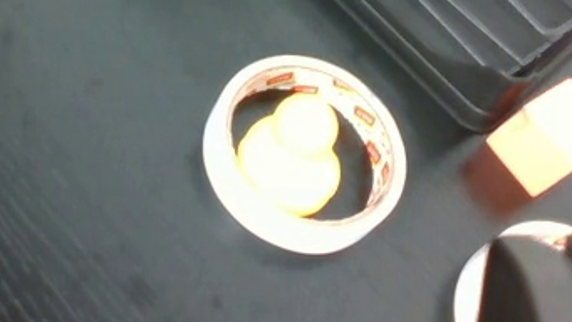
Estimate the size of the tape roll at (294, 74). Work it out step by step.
Real size ≈ 9.1 cm
Opposite edges: (229, 82), (375, 228)
Size in the image = √((375 - 229)² + (228 - 82)²) = 206 px
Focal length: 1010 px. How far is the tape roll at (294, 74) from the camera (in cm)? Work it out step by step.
Depth = focal length × real size / size in the image = 1010 × 9.1 / 206 = 44.6 cm
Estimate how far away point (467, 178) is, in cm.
49.9
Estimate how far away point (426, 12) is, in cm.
52.4
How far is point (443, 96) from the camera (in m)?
0.51
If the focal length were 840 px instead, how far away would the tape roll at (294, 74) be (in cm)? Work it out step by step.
Depth = focal length × real size / size in the image = 840 × 9.1 / 206 = 37.1 cm
